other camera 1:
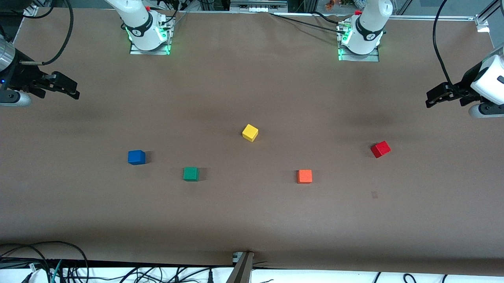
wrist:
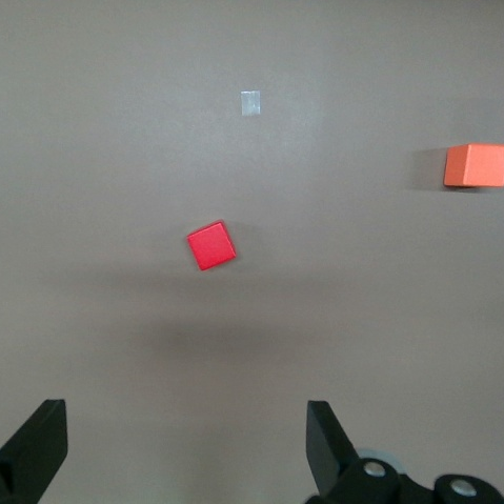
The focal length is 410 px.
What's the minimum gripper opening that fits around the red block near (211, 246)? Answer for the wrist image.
5.4 centimeters
